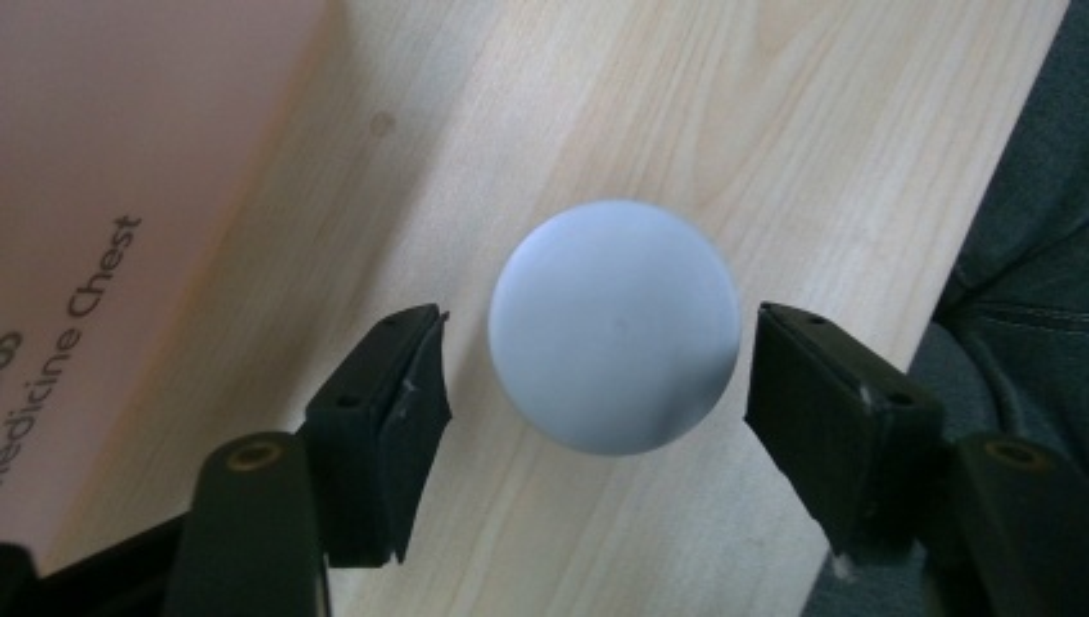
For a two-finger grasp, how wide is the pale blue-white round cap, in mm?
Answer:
Approximately 41 mm
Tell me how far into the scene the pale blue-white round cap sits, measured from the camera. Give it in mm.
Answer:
Approximately 90 mm
